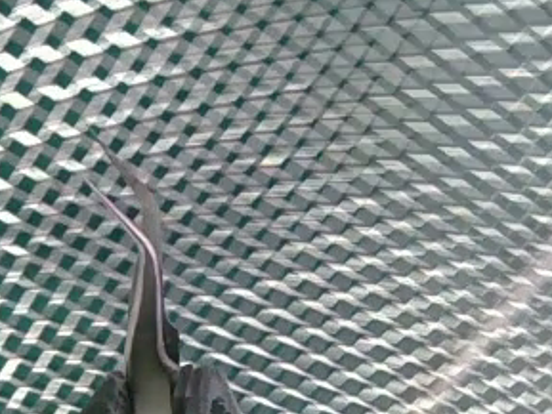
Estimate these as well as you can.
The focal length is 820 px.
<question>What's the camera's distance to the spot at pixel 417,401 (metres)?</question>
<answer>0.198m.</answer>
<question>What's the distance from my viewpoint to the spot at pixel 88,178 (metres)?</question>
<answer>0.155m.</answer>
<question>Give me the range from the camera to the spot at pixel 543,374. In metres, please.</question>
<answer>0.206m.</answer>
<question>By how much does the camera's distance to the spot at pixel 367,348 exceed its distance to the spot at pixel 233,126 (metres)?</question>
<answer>0.028m.</answer>
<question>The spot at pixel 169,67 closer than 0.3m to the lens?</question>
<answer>Yep.</answer>
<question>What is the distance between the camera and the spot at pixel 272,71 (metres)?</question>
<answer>0.158m.</answer>
